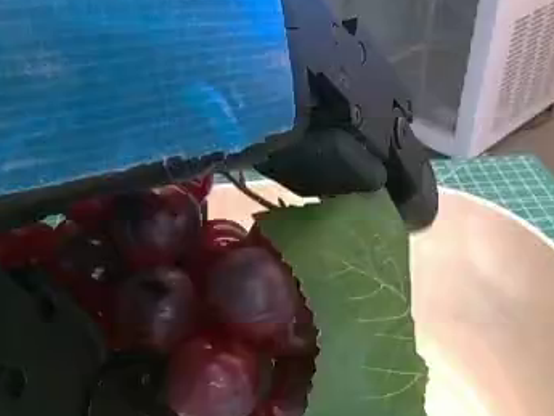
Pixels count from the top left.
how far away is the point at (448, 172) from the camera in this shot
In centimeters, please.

38.9

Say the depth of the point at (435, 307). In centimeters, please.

28.1

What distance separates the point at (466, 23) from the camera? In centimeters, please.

164.5

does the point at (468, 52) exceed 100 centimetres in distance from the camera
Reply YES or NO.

YES.

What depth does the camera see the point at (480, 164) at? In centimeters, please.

39.7

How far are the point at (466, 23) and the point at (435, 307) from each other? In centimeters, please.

151.4

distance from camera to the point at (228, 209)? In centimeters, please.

26.8

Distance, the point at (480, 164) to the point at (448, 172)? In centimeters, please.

2.4

